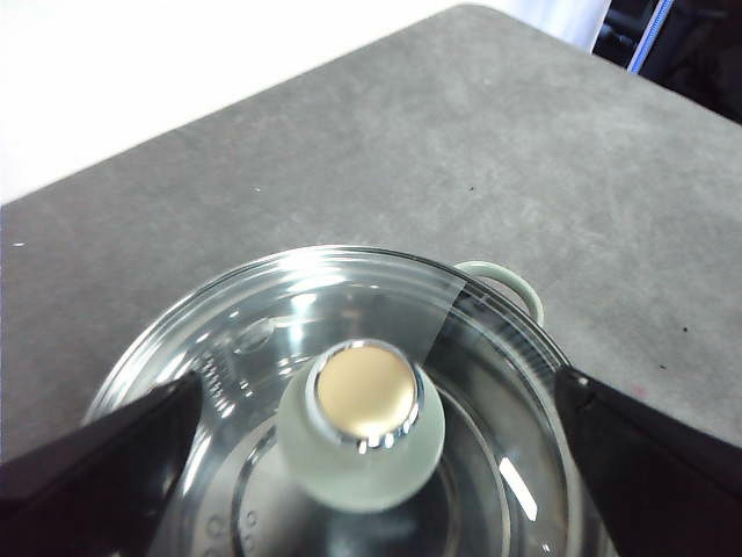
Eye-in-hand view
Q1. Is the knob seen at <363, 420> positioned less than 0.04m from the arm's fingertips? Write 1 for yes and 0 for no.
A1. 0

